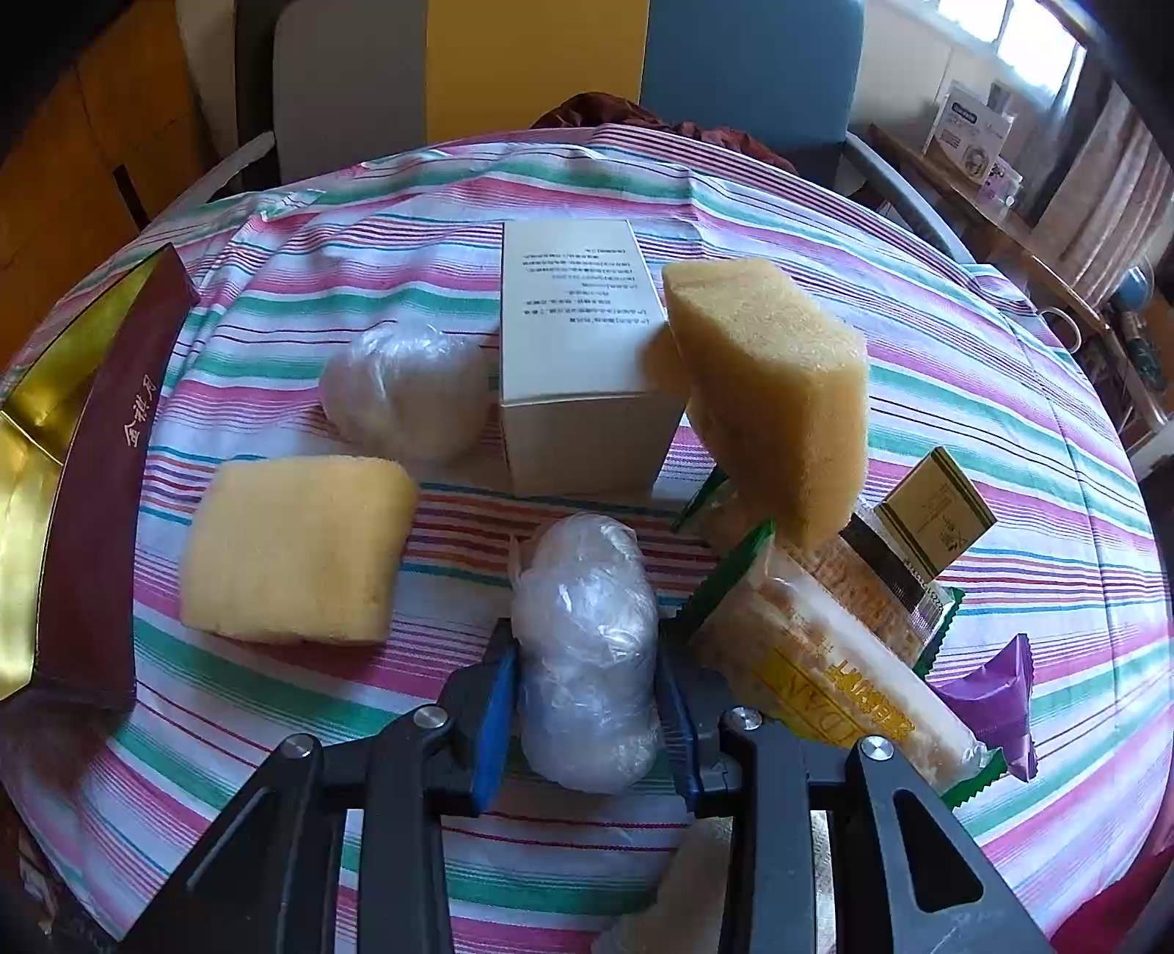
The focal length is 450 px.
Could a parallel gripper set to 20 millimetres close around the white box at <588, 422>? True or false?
False
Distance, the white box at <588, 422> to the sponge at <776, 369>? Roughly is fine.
It comes to 53 millimetres.
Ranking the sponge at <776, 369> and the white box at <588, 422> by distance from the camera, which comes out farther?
Looks like the white box.
